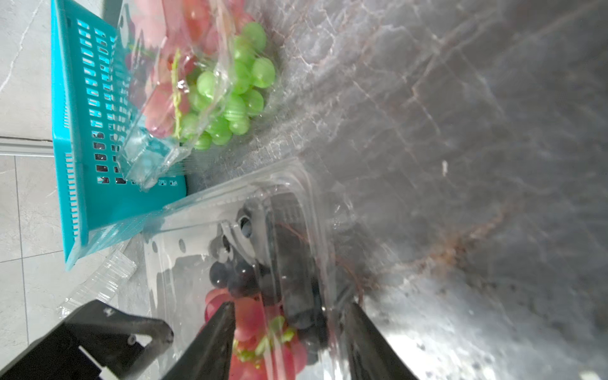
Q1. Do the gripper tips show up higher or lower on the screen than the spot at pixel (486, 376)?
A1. Higher.

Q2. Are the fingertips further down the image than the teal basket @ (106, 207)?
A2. Yes.

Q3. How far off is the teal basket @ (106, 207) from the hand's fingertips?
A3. Roughly 20.1 cm.

